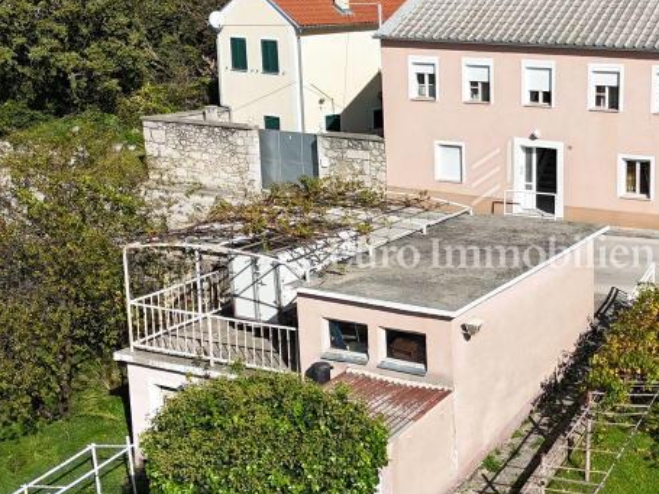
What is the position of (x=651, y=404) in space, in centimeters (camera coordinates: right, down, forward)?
(509, 253, 1617)

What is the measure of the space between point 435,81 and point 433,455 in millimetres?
15449

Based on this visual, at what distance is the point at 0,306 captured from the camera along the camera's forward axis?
62.7ft

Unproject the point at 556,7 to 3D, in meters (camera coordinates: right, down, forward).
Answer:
(5.92, -6.26, 26.65)

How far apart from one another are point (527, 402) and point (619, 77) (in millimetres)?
11100

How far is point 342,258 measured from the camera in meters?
17.5

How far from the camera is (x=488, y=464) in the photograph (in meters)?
15.8

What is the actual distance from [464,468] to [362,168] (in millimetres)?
15548

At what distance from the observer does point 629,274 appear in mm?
22190

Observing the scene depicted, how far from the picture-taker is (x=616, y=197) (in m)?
25.8

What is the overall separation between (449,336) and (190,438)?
367 cm

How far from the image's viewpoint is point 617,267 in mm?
22846

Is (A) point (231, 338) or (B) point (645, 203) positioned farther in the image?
(B) point (645, 203)

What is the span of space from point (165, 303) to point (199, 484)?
593 centimetres

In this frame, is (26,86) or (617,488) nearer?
(617,488)

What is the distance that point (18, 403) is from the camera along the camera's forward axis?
19.4 metres

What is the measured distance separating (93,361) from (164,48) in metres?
21.7

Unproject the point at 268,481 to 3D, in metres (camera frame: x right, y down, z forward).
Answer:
(-0.69, 2.76, 12.70)

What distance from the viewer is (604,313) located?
19.4 metres

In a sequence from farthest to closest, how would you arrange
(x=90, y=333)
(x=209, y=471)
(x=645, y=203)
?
(x=645, y=203), (x=90, y=333), (x=209, y=471)

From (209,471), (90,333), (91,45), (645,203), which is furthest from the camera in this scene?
(91,45)

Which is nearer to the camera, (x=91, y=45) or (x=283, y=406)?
(x=283, y=406)

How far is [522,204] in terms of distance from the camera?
89.3 feet
